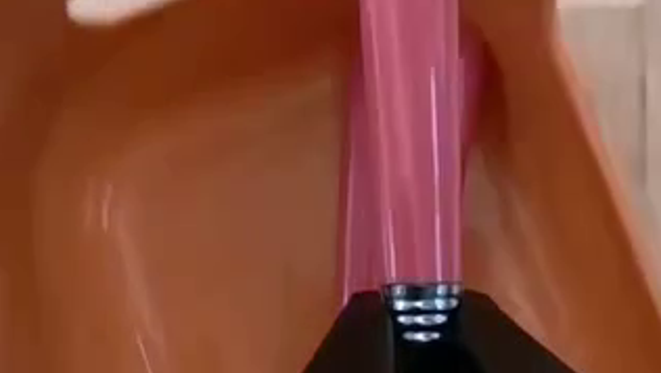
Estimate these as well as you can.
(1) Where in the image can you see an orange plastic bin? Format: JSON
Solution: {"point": [93, 239]}
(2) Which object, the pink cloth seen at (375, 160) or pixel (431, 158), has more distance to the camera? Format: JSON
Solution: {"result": null}
